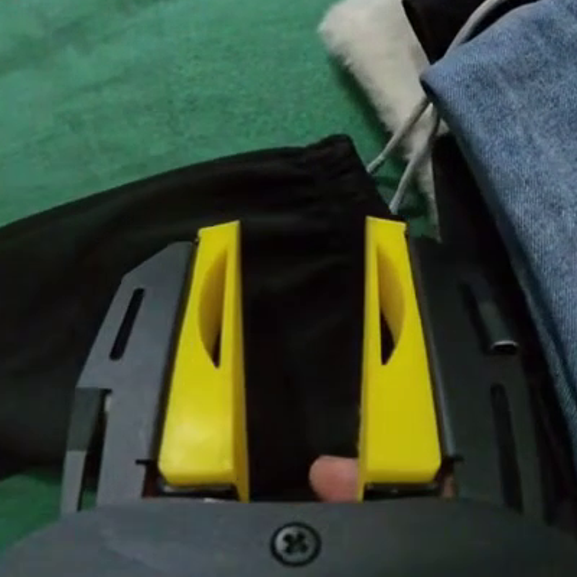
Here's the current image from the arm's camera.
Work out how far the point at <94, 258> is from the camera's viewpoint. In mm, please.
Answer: It's 234 millimetres away.
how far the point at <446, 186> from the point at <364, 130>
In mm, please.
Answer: Close to 82 millimetres.
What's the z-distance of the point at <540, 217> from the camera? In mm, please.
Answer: Looks like 137 millimetres.
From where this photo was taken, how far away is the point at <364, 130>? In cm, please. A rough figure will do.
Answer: About 24 centimetres from the camera.
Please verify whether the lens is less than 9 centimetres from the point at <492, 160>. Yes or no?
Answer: No.
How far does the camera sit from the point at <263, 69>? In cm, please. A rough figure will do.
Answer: Its depth is about 27 centimetres.
